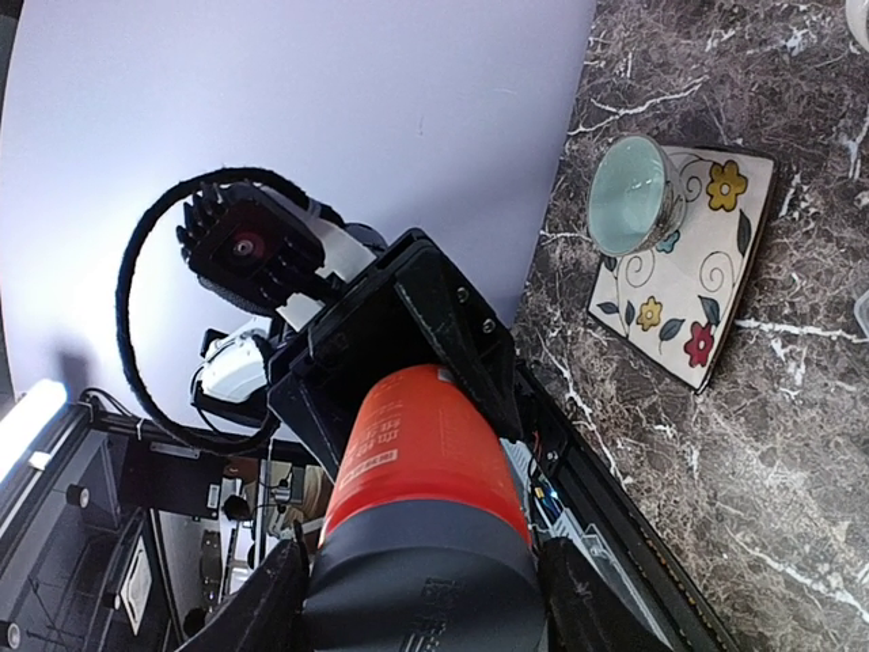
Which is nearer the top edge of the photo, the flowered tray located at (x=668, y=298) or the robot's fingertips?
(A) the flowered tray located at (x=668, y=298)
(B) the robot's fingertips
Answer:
(A)
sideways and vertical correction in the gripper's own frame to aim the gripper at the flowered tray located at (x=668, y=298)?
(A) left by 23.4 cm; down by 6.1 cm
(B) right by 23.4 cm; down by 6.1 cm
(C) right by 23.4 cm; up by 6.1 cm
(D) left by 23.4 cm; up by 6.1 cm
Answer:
(B)
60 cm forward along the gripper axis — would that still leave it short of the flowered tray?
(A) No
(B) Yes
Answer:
(A)
